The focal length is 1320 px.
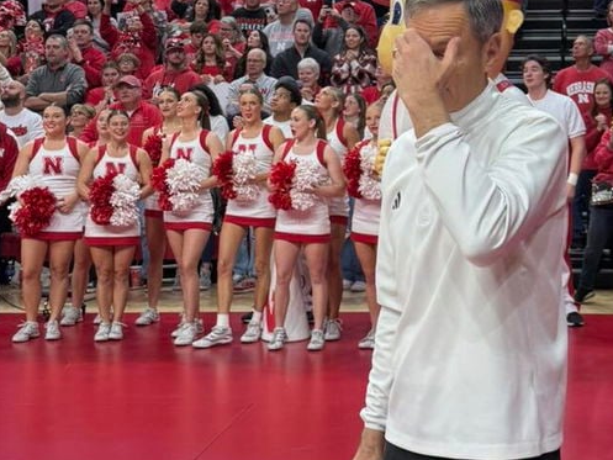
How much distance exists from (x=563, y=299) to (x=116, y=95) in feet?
31.0

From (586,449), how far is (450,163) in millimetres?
4487

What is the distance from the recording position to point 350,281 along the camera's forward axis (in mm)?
12196

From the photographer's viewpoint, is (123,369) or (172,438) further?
(123,369)

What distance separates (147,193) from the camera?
9.92m

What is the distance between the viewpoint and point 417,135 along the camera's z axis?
2.31 m

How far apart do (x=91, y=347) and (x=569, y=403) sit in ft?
12.5

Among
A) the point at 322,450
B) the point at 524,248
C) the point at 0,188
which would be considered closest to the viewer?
the point at 524,248

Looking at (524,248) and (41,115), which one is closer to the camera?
(524,248)

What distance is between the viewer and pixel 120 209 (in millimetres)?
9776

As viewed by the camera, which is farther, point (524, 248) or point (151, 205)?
point (151, 205)

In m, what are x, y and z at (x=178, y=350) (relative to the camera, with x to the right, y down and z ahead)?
(-0.89, 0.85, 9.44)

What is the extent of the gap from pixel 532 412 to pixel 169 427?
16.1ft

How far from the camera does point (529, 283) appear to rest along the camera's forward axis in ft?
8.13

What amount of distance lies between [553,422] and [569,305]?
24.2 feet

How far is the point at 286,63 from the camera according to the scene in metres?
13.1

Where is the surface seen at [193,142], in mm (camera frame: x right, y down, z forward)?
(-823, -640, 9900)

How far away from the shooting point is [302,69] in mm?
12348

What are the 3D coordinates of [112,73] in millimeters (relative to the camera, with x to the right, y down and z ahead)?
(-1729, -1409, 12275)

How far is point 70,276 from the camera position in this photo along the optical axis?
11.3 m

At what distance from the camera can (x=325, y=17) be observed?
45.2ft

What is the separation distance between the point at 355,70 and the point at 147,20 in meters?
3.12

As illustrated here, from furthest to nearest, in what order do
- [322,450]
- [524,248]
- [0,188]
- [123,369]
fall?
1. [0,188]
2. [123,369]
3. [322,450]
4. [524,248]
